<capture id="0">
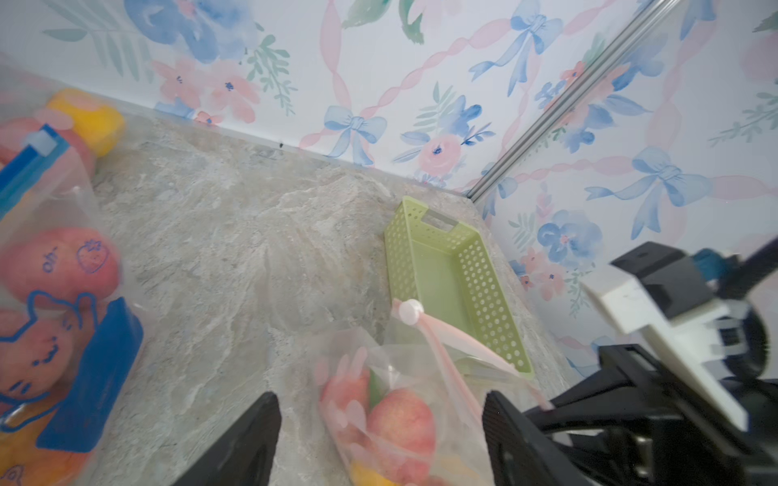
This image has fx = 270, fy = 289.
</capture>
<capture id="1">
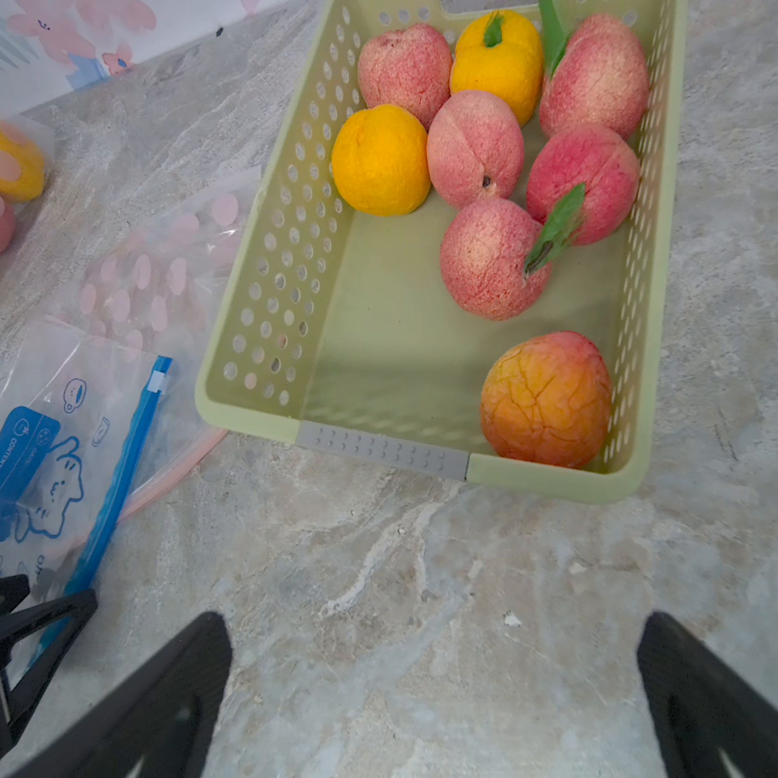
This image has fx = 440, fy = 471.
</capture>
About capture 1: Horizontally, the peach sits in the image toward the right.
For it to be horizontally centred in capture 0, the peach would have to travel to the right.
